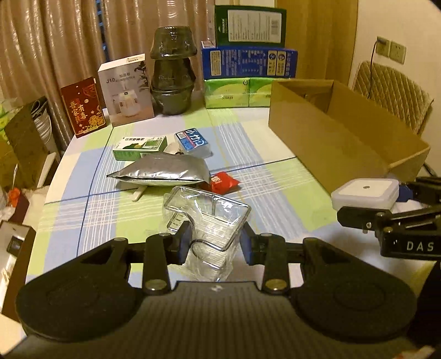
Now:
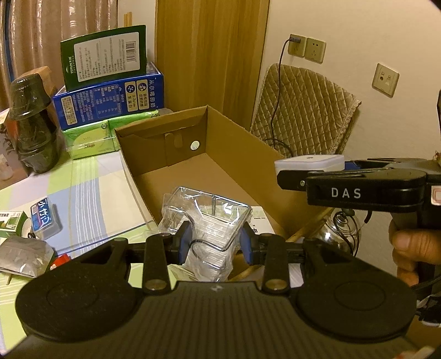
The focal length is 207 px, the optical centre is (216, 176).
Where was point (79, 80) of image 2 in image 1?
[229, 40]
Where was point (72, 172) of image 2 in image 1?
[210, 116]
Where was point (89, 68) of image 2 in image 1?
[239, 32]
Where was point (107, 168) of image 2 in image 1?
[246, 117]
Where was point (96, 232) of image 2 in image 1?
[251, 158]
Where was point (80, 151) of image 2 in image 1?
[217, 101]
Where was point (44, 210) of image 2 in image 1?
[196, 135]
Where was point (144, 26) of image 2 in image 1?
[285, 10]
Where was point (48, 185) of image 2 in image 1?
[185, 123]
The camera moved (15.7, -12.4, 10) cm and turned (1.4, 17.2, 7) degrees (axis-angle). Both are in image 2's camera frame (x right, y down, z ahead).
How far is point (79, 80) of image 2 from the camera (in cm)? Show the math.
In image 1: (229, 40)
Lens distortion: too large to triangulate
Depth by eye ~ 34.4 cm
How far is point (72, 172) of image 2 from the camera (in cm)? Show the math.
In image 1: (210, 116)
Lens distortion: too large to triangulate
Depth by eye ~ 41.7 cm
